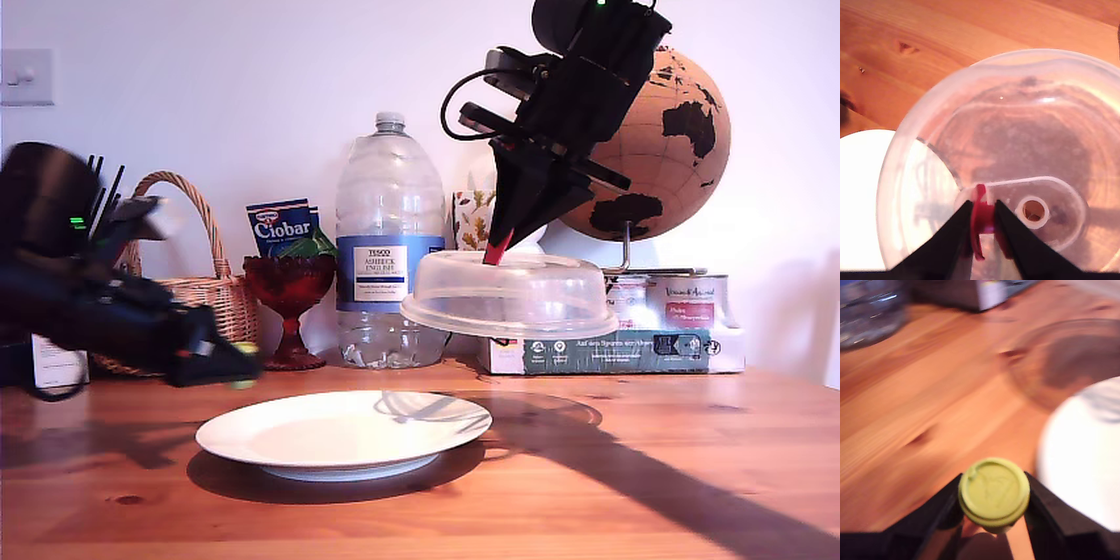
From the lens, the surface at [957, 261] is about 8.7 centimeters away.
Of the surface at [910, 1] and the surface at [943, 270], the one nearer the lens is the surface at [943, 270].
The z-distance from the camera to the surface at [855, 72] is 35.6 centimeters.
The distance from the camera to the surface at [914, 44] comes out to 34.4 centimeters.
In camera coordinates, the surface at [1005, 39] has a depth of 31.7 centimeters.
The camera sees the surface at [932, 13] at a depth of 34.7 centimeters.
